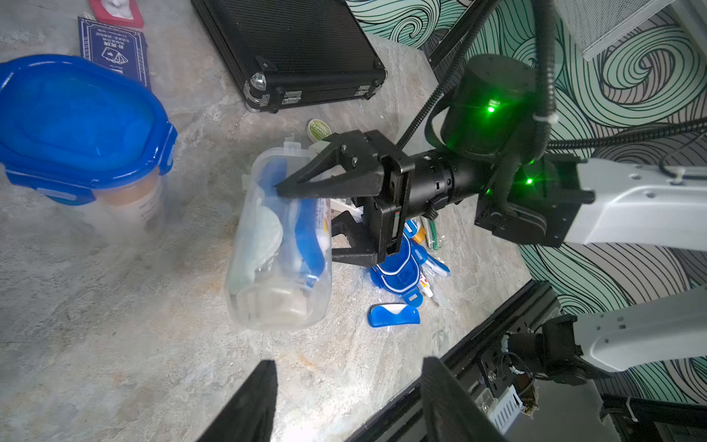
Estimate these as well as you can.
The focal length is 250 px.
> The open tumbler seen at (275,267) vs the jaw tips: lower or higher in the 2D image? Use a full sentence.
The open tumbler seen at (275,267) is higher in the 2D image.
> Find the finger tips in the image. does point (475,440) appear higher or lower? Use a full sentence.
In the image, point (475,440) appears lower than the finger tips.
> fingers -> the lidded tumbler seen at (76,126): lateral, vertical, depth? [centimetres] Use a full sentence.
To touch the lidded tumbler seen at (76,126), the robot must shift its gripper 16.4 cm to the left, 7.1 cm up and 9.6 cm forward.
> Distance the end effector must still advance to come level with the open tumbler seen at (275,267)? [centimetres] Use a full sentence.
In the gripper's forward direction, the gap from the tips to the open tumbler seen at (275,267) measures 6.6 cm.
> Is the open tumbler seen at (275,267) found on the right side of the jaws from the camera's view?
No
